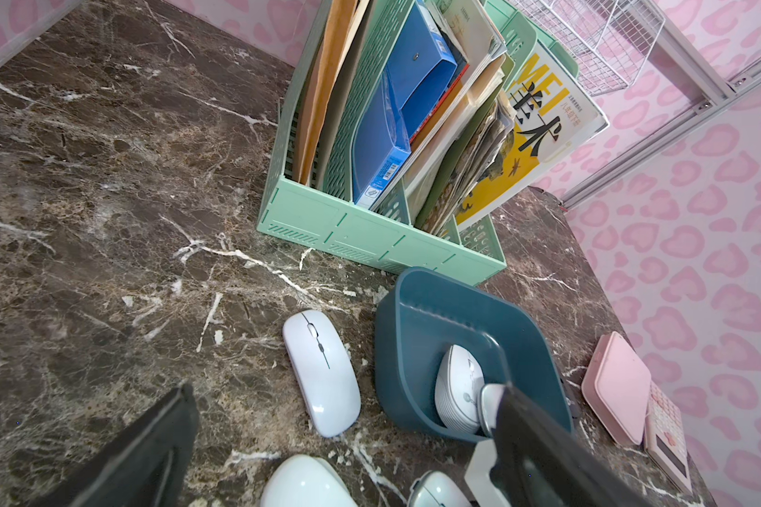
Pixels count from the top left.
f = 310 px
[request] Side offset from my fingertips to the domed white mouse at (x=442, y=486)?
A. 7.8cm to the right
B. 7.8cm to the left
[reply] A
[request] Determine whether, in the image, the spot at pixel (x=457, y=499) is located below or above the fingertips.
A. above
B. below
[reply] B
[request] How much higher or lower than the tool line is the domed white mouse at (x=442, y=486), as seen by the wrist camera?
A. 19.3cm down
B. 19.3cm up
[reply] A
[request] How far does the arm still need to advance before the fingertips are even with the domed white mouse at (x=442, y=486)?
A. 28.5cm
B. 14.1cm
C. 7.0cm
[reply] C
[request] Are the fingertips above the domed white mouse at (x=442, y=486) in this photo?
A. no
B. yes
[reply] B
